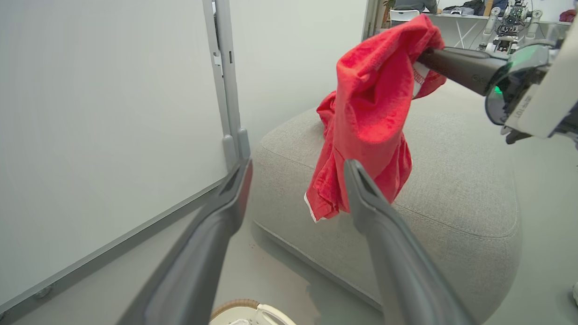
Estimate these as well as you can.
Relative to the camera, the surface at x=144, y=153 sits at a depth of 59.1 cm.
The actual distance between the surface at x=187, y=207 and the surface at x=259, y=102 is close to 45.7 cm.
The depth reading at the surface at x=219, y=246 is 7.3 cm.
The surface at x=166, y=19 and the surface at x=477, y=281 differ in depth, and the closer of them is the surface at x=477, y=281.
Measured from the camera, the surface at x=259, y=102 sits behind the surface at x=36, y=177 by 42.1 cm.
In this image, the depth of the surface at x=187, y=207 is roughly 80.5 cm.
